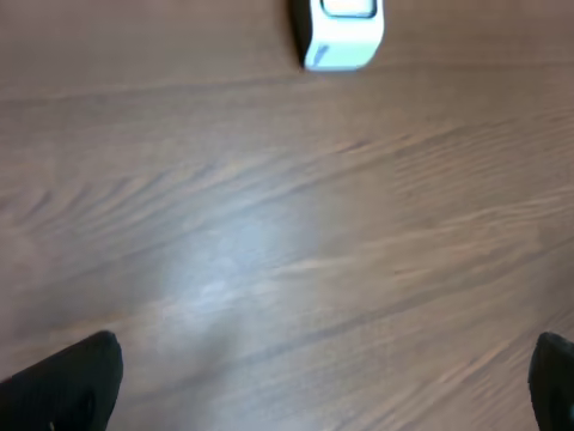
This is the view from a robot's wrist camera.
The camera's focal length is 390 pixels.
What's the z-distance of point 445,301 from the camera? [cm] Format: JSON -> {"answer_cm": 44.9}
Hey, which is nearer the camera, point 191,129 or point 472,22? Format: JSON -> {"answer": "point 191,129"}
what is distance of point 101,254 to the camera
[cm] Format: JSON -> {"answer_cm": 36.3}
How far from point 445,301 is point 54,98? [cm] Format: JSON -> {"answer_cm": 46.4}
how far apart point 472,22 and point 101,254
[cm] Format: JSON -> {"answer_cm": 59.6}
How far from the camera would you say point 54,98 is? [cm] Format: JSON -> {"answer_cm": 38.2}
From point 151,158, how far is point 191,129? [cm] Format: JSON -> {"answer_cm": 5.1}
